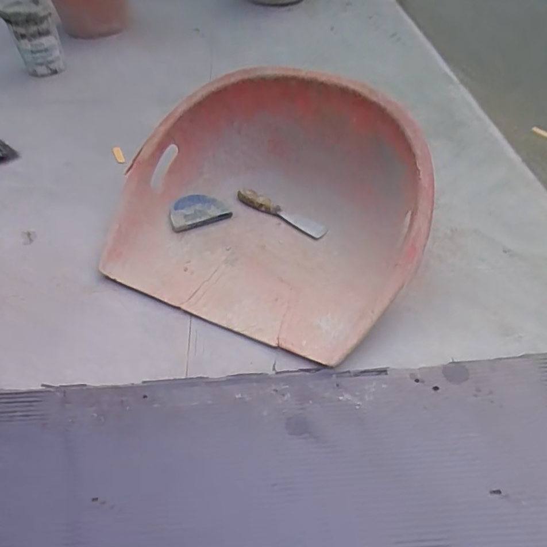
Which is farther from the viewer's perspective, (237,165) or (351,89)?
(237,165)

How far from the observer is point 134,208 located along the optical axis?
711 mm

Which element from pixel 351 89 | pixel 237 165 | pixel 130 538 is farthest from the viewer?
pixel 237 165

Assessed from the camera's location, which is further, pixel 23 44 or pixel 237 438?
pixel 23 44

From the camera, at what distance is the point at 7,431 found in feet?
1.64

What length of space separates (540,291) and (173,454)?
1.707ft

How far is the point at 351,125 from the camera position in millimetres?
746

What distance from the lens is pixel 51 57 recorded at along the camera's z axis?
1.05 m

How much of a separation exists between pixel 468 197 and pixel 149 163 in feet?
1.75

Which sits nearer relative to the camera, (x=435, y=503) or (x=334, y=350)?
(x=435, y=503)

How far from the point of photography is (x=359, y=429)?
49.3cm

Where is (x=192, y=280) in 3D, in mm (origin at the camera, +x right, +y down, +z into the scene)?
(-116, 10, 657)

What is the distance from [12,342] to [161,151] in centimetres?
34.3

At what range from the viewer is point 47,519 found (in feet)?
1.45

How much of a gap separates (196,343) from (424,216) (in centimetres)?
33.7

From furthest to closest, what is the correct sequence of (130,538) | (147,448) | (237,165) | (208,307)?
(237,165) → (208,307) → (147,448) → (130,538)

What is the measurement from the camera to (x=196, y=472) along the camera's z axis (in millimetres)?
461

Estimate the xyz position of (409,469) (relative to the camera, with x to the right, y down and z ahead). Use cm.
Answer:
(13.8, 19.8, 46.2)

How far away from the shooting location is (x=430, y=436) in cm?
48.4

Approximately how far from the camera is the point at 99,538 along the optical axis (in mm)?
430

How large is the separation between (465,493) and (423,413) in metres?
0.09

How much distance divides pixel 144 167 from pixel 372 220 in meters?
0.36

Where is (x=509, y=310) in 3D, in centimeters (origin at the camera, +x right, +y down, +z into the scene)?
(31.3, 4.9, 60.5)
